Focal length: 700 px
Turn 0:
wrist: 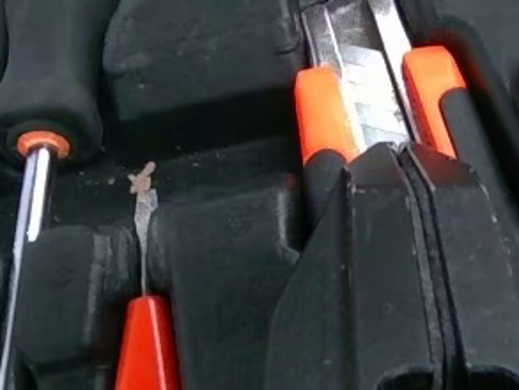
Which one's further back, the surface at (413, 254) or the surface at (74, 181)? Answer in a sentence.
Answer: It would be the surface at (74, 181).
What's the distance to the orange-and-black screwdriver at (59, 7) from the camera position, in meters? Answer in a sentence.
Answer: I'd say 0.13 m.
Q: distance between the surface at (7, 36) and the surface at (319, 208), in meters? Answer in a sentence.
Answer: I'd say 0.08 m.
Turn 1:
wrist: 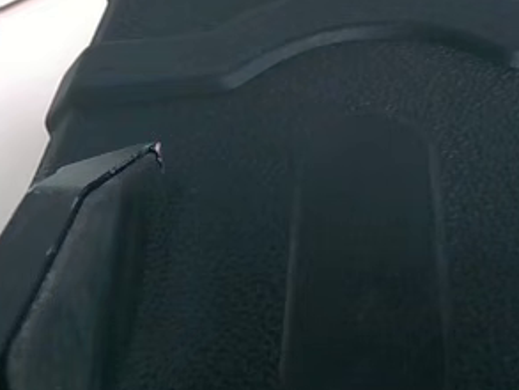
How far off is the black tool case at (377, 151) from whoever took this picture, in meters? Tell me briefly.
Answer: Estimated at 0.10 m.
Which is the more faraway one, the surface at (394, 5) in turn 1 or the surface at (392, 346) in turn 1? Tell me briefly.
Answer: Probably the surface at (394, 5) in turn 1.
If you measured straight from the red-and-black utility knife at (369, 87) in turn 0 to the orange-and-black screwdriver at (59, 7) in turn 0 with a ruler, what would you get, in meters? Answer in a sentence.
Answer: My estimate is 0.06 m.
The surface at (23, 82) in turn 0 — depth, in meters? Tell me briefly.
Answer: 0.12 m.
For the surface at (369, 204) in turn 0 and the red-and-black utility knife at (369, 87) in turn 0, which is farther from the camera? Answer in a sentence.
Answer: The farther one is the red-and-black utility knife at (369, 87) in turn 0.
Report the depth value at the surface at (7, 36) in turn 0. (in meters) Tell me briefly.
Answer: Somewhere near 0.15 m.
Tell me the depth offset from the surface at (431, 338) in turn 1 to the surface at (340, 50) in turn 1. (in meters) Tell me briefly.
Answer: Just about 0.04 m.
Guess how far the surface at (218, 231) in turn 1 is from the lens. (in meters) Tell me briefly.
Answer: Approximately 0.10 m.
